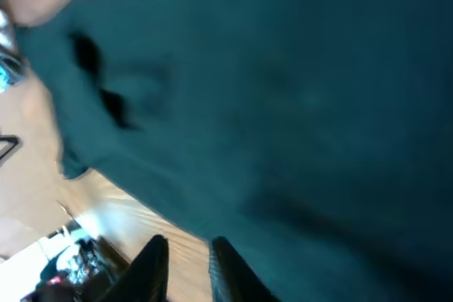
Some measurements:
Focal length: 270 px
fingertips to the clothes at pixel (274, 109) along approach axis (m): 0.034
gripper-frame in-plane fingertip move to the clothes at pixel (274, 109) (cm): right: 3.5, then up: 4.1
